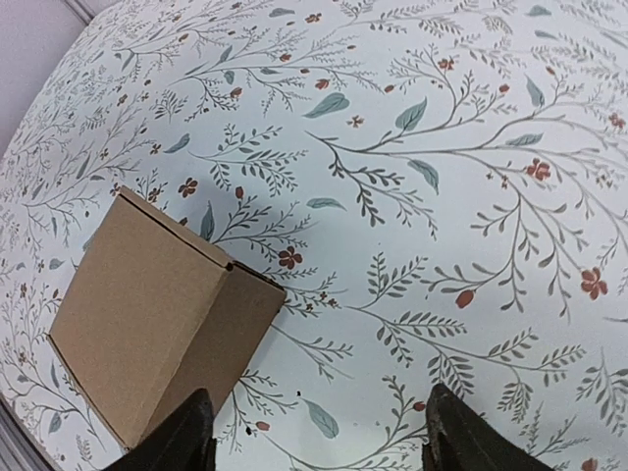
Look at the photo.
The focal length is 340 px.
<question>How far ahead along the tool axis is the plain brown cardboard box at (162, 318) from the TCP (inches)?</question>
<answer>Around 2 inches forward.</answer>
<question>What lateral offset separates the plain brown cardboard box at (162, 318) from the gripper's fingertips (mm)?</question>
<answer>70 millimetres left to line up with the plain brown cardboard box at (162, 318).</answer>
